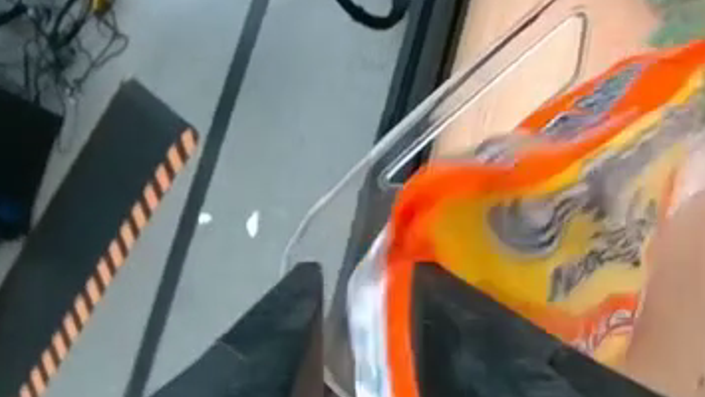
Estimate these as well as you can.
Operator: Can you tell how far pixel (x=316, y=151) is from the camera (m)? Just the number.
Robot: 1.49
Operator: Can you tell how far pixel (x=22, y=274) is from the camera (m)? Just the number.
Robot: 2.02
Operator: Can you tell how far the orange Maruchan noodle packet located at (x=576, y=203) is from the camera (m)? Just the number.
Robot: 0.13
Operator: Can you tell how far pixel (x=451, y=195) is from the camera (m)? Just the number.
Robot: 0.11
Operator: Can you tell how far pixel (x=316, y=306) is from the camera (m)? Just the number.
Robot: 0.09
